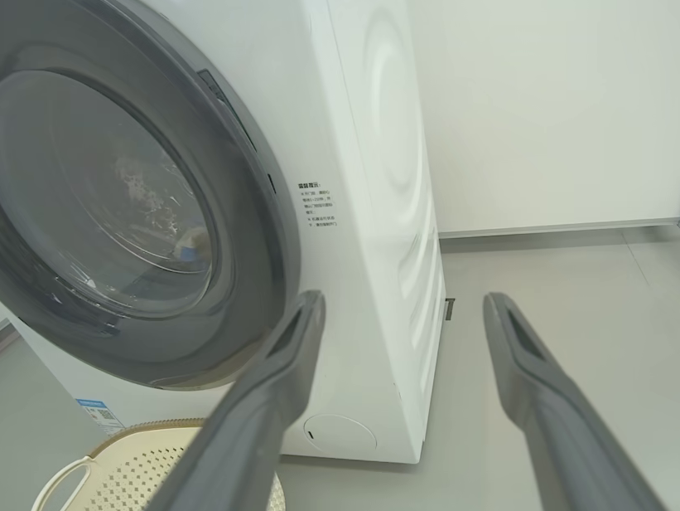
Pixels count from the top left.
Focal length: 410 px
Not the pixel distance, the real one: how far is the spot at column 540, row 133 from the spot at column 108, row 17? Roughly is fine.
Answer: 30 inches
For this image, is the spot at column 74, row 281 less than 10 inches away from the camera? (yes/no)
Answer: no
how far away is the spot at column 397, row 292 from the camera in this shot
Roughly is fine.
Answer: 19 inches
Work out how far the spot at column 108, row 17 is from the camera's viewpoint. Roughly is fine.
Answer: 12 inches
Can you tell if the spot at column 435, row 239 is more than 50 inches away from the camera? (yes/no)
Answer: no
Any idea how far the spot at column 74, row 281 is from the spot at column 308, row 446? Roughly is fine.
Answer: 15 inches
